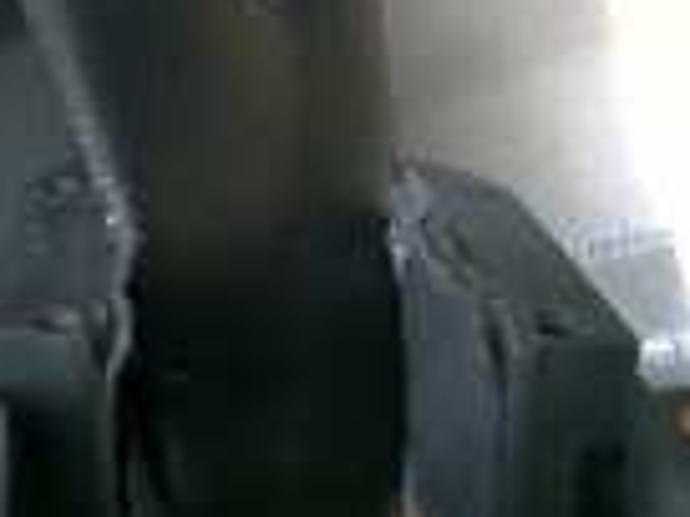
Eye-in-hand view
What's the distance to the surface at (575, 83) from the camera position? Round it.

I'd say 20 cm.

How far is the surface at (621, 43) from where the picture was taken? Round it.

Looks like 20 cm.

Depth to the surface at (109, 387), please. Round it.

Its depth is about 7 cm.

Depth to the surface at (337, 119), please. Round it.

Its depth is about 11 cm.

